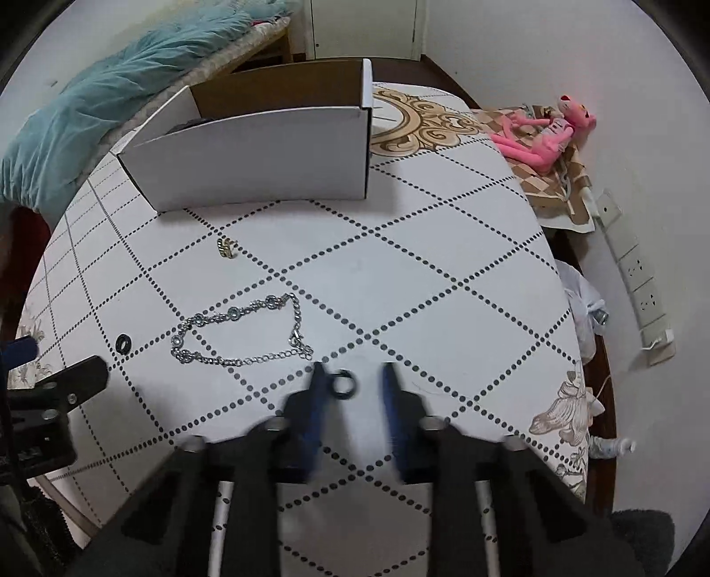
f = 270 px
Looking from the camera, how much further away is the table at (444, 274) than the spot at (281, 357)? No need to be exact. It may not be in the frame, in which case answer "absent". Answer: Close to 0.02 metres.
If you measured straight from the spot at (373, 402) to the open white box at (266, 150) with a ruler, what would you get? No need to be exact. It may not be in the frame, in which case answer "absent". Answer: It comes to 0.15 metres.
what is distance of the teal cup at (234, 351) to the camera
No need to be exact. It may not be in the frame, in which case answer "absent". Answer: absent
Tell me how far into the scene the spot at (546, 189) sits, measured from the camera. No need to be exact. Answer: Depth: 0.51 metres.
